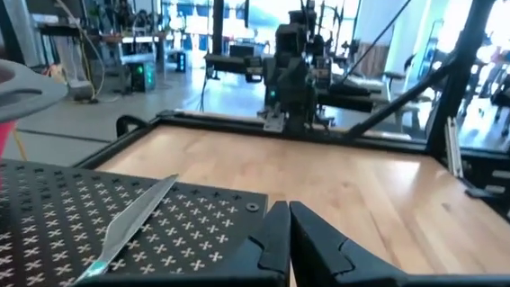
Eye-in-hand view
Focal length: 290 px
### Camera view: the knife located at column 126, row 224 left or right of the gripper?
left

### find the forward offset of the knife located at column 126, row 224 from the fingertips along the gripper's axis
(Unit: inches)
2.0in

